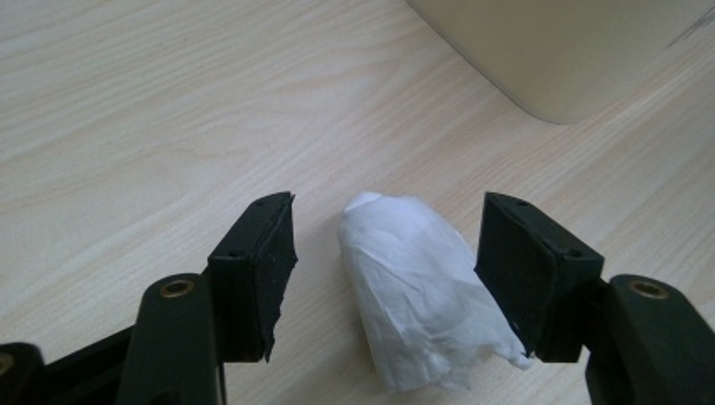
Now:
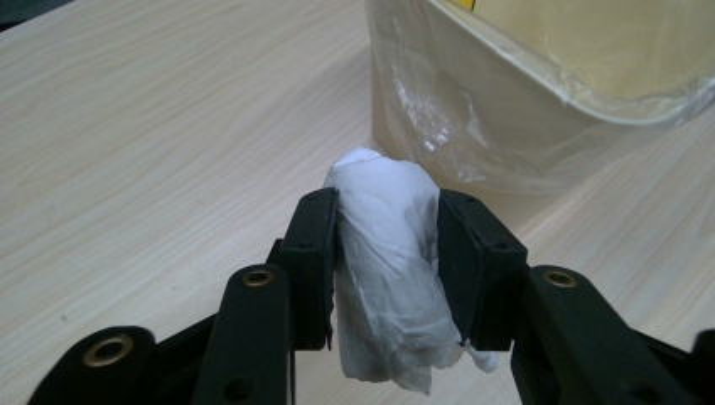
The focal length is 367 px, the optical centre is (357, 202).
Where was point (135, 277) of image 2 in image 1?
[55, 127]
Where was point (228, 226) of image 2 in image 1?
[197, 78]
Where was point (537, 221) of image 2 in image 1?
[618, 108]
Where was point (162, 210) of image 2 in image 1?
[108, 51]
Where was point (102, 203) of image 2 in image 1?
[22, 36]
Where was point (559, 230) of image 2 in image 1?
[648, 120]
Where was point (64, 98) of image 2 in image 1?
out of view
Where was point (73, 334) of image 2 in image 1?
out of view
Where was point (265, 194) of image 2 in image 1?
[252, 46]
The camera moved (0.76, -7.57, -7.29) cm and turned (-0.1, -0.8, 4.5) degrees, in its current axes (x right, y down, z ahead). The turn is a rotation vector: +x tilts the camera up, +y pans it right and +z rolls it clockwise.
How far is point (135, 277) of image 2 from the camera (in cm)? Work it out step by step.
Same point in image 1: (55, 127)
Lens distortion: small
Without the rotation = (55, 127) rotated by (0.1, 0.8, -4.5) degrees = (59, 151)
Parallax in y = 151 - 277 = -126 px
Pixels from centre = 151 - 202 = -51 px
Depth = (focal length · move down - pixels from centre · move ahead) / parallax = (367 · (-7.57) - (-51) · (-7.29)) / (-126) = (-2778.19 - 371.79) / (-126) = -3149.98 / (-126) = 25.0 cm
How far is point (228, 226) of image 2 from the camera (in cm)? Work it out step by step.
Same point in image 1: (197, 78)
Lens distortion: small
Without the rotation = (197, 78) rotated by (0.1, 0.8, -4.5) degrees = (194, 91)
Parallax in y = 91 - 226 = -135 px
Pixels from centre = 91 - 202 = -111 px
Depth = (focal length · move down - pixels from centre · move ahead) / parallax = (367 · (-7.57) - (-111) · (-7.29)) / (-135) = (-2778.19 - 809.19) / (-135) = -3587.38 / (-135) = 26.6 cm
